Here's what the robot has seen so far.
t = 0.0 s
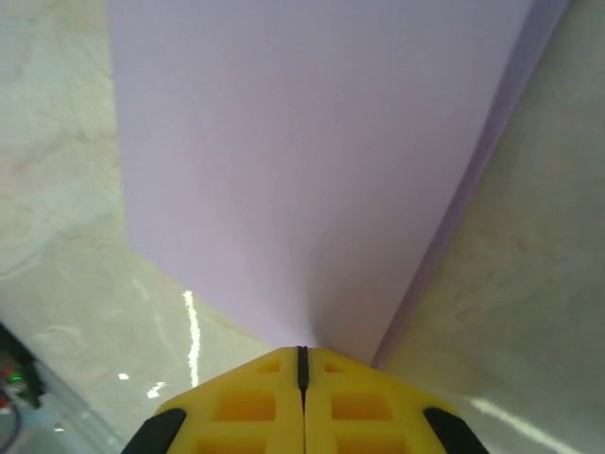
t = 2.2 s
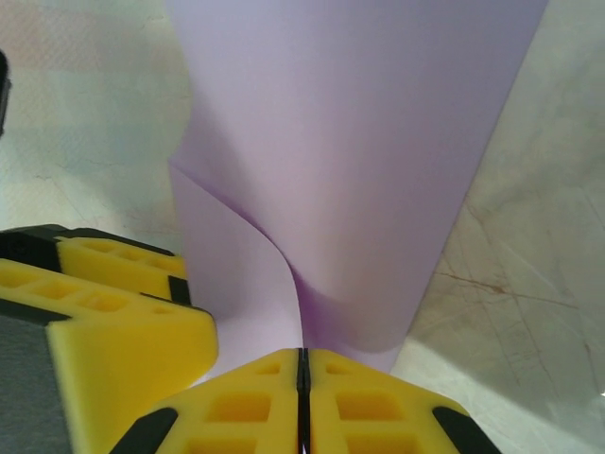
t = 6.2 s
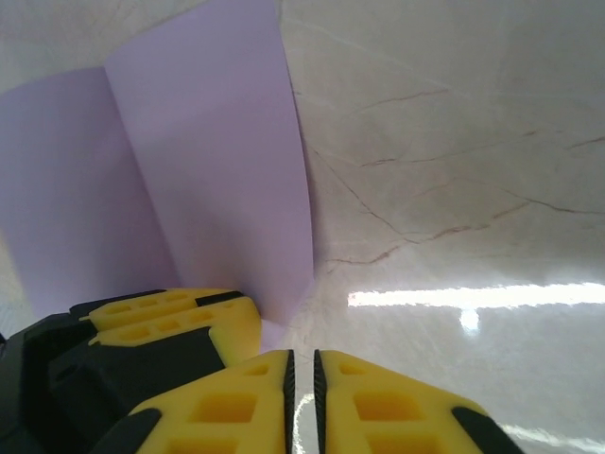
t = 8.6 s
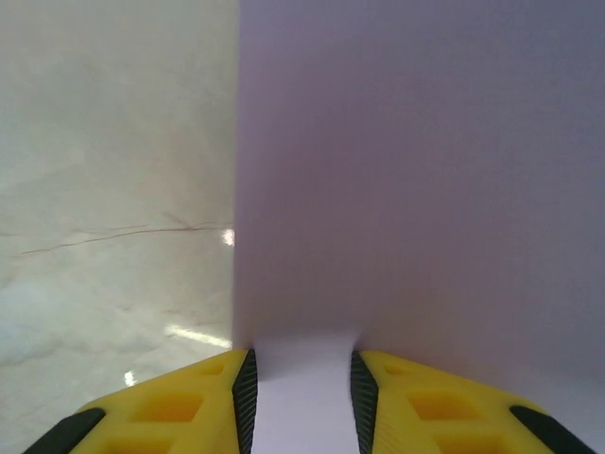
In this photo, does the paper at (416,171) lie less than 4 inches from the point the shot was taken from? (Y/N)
Y.

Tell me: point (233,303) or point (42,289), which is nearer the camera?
Looks like point (233,303).

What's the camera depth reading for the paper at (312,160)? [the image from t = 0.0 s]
That's 3.1 inches.

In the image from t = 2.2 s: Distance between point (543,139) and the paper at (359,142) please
Looks like 1.6 inches.

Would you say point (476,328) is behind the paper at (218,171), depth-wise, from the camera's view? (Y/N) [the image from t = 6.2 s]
N.

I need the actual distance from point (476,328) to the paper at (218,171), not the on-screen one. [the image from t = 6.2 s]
My estimate is 4.3 inches.

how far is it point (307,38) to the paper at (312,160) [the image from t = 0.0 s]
0.9 inches

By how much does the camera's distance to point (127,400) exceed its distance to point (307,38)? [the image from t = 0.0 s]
The gap is 5.4 inches.

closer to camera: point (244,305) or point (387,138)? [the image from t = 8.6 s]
I'd say point (387,138).

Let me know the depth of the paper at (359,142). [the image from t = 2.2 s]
Somewhere near 3.7 inches.

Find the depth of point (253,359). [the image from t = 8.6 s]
The camera is 3.7 inches from point (253,359).

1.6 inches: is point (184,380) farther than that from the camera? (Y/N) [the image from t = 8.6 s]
Y.

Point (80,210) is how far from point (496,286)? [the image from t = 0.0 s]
5.8 inches

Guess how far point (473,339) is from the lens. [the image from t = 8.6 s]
It's roughly 3.1 inches from the lens.

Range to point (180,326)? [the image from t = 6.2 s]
The depth is 5.3 inches.

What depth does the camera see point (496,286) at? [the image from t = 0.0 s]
Looks like 2.6 inches.

